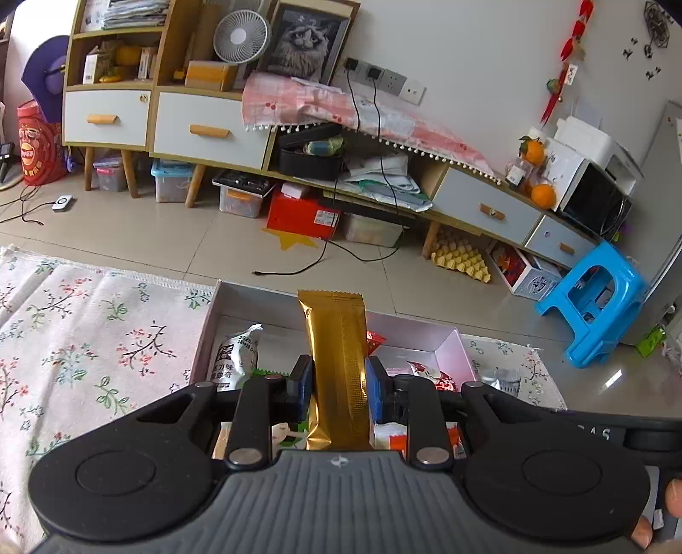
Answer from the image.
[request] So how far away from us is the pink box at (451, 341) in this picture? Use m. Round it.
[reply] approximately 0.33 metres
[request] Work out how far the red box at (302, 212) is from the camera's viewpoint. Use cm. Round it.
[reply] approximately 100 centimetres
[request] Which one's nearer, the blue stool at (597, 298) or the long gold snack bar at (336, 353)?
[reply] the long gold snack bar
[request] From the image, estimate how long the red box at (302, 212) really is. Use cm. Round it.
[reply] approximately 23 centimetres
